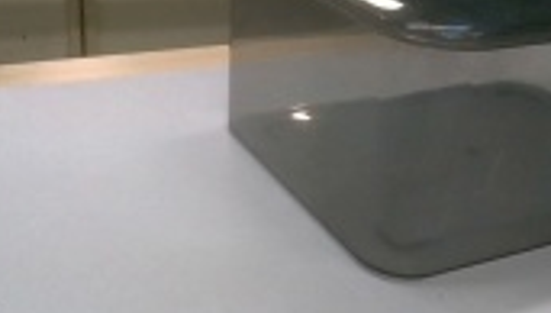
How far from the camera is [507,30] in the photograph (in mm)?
234

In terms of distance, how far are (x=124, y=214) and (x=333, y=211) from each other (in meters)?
0.089

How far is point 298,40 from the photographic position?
29.5cm

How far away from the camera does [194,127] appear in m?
0.380

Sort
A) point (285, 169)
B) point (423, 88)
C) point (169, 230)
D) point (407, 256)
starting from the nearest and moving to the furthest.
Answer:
point (423, 88) < point (407, 256) < point (169, 230) < point (285, 169)

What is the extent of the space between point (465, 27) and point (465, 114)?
0.031m

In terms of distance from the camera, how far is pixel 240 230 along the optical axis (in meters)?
0.295

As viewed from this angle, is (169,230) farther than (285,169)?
No

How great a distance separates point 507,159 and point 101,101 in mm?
235

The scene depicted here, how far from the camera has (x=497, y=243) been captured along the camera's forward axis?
285 millimetres

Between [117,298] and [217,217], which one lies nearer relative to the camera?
[117,298]

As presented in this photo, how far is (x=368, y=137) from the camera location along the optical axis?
0.860 feet

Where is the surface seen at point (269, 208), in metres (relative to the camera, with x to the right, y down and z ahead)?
(-0.003, 0.023, 0.314)

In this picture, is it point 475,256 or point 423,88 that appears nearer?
point 423,88

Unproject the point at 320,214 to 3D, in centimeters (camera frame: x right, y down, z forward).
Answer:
(1.9, 2.5, 30.3)

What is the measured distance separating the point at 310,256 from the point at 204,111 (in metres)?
0.145

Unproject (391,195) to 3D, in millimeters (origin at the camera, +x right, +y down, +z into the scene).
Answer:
(42, 14, 260)

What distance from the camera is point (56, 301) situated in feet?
0.805

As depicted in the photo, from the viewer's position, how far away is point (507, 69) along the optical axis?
243 millimetres

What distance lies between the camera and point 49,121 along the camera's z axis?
374mm

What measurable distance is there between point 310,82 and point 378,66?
4.9 cm

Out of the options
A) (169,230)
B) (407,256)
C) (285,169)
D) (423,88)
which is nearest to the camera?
(423,88)

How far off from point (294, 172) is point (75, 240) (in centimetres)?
10.1
